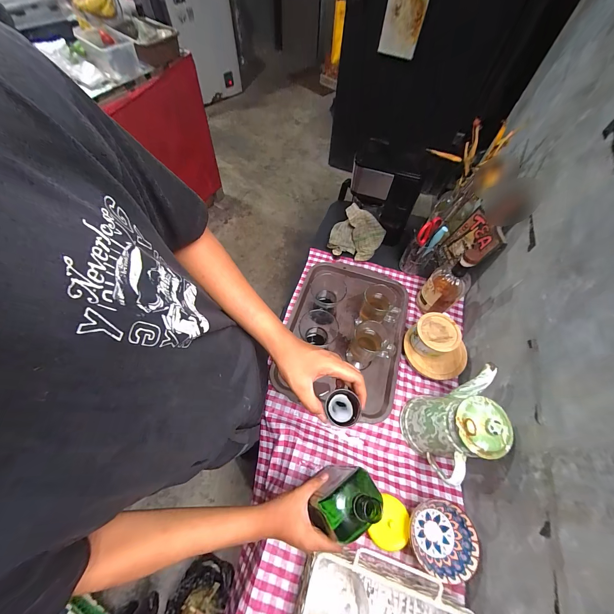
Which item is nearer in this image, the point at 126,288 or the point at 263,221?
the point at 126,288

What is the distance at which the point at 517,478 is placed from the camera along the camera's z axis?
43.4 cm

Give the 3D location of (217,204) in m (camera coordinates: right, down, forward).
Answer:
(-0.666, -0.766, 1.993)

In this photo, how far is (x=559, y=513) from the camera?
0.351 meters

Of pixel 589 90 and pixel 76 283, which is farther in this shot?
pixel 589 90

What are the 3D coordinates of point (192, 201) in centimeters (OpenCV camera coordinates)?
(-13.1, -12.1, 30.8)

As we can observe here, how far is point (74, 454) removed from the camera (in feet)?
0.597

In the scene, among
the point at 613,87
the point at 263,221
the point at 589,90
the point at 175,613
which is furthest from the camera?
the point at 263,221

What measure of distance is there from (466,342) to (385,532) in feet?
1.589

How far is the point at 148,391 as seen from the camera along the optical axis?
0.223 meters

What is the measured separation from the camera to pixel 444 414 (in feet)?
1.628

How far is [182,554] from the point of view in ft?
1.213

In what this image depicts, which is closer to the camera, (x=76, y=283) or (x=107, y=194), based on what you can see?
(x=76, y=283)

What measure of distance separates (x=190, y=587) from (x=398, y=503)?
860 millimetres

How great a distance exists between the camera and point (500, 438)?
43.4 cm

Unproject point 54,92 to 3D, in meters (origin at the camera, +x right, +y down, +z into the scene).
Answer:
(-0.131, -0.111, 0.139)

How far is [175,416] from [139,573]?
270mm

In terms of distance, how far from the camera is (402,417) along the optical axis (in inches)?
24.75

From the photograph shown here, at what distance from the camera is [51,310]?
0.149 metres

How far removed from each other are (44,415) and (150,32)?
1.529 metres

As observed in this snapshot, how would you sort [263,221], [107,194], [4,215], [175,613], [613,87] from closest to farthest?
[4,215] < [107,194] < [613,87] < [175,613] < [263,221]

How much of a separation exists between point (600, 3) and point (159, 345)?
3.779ft

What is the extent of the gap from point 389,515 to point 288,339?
38.6cm
